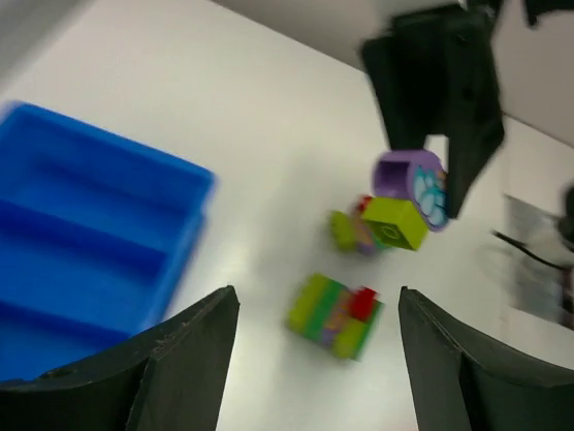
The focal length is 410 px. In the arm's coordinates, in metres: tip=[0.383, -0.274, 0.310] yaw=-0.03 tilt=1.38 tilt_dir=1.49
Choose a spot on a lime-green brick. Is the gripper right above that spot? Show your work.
Lime-green brick: at (393, 219)
Where the gripper would land: (245, 408)
Gap right in the image ≈ 0.064 m
Gap up in the image ≈ 0.083 m
Image right, in the arm's axes = (cos(yaw), sin(yaw)) = (cos(-0.03), sin(-0.03)) = (1.000, -0.030)
Image up, in the arm's axes = (-sin(yaw), cos(yaw)) = (0.030, 1.000)
Move = gap right · image right + gap up · image up = 0.064 · (1.000, -0.030) + 0.083 · (0.030, 1.000) = (0.066, 0.081) m
Target = tip + move = (0.383, -0.274) + (0.066, 0.081) = (0.449, -0.193) m
Distance to move = √(0.066² + 0.081²) = 0.104 m
Lined up (within 0.02 m)? 0.104 ≥ 0.02, so no
